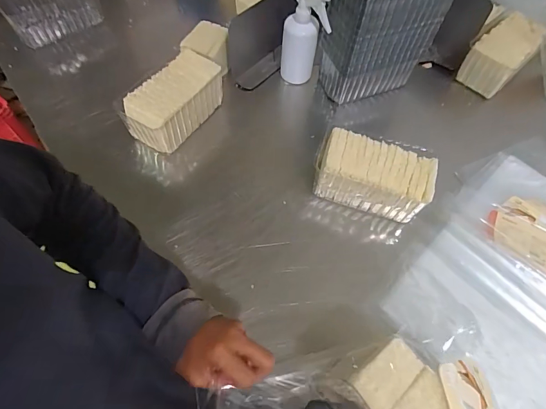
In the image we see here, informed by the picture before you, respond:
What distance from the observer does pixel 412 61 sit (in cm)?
77.2

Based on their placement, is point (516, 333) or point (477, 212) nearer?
point (516, 333)

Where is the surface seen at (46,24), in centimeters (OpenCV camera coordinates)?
(-53.2, -42.4, 84.2)

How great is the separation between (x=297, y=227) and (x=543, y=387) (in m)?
0.441

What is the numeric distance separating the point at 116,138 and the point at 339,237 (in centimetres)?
49.0

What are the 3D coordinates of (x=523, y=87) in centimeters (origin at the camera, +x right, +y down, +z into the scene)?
(61.7, -28.7, 88.3)

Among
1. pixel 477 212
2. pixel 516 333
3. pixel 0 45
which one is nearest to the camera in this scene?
pixel 516 333

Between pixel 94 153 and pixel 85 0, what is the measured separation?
0.477 m

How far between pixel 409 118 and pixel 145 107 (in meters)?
0.576

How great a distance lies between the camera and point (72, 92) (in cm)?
88.2

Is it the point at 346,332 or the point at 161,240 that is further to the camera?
the point at 161,240

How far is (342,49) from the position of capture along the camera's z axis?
0.703 meters

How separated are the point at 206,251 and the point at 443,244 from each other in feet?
1.386

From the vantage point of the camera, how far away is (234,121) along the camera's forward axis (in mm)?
796

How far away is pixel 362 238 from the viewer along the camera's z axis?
2.188 ft

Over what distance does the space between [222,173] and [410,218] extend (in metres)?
0.374

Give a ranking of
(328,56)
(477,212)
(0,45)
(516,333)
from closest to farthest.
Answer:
(516,333) < (477,212) < (328,56) < (0,45)

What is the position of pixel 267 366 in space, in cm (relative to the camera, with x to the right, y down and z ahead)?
(-0.5, 16.1, 35.6)

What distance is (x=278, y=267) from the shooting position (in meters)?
0.628

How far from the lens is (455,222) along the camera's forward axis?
2.142ft

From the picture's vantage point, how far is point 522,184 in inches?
27.87

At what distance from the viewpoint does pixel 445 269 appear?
0.624 m

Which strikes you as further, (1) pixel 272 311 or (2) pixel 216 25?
(2) pixel 216 25
